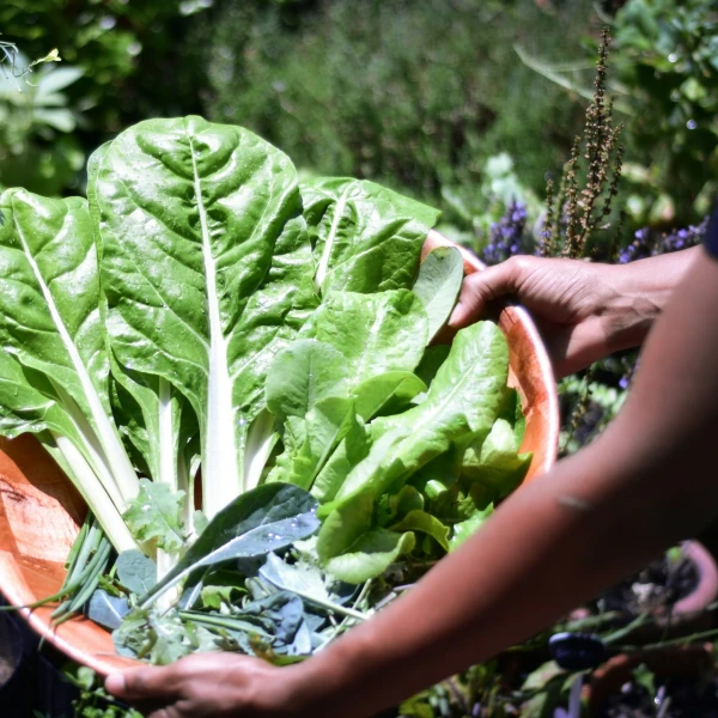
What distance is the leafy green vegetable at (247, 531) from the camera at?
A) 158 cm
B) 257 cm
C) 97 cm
C
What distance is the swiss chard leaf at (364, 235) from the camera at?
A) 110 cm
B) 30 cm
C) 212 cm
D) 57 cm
A
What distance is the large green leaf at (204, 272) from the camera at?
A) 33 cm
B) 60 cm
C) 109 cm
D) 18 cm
C
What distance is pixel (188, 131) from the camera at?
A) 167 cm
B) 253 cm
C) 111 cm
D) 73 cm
C
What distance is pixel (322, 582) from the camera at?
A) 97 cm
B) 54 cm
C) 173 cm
A
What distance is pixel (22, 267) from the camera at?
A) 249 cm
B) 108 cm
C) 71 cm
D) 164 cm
B
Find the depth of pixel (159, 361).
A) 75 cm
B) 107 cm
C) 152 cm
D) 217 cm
B
